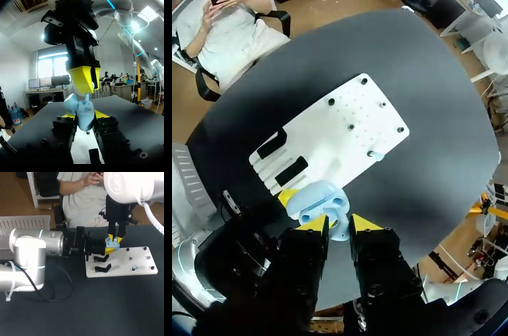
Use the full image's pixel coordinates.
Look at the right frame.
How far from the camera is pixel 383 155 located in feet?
0.820

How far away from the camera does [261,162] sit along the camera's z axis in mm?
260

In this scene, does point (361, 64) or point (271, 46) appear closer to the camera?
point (361, 64)

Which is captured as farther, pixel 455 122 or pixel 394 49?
pixel 455 122

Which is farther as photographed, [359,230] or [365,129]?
[365,129]

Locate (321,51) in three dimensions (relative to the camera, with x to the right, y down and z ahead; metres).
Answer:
(-0.044, -0.259, 0.254)

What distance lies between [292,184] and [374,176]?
15.8 cm

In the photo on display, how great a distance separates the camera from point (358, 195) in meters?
0.286

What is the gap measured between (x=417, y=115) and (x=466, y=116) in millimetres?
199

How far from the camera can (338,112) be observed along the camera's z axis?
0.263 metres

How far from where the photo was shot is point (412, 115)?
0.281 m

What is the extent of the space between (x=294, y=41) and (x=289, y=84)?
132 millimetres

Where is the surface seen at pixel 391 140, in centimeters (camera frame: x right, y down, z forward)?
(10.1, -5.4, 27.5)

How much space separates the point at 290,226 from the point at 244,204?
4.55 inches

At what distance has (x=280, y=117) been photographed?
0.862 feet

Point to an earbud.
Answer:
[337, 229]

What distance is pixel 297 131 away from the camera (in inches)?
10.27

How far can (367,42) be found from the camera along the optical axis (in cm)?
25.7
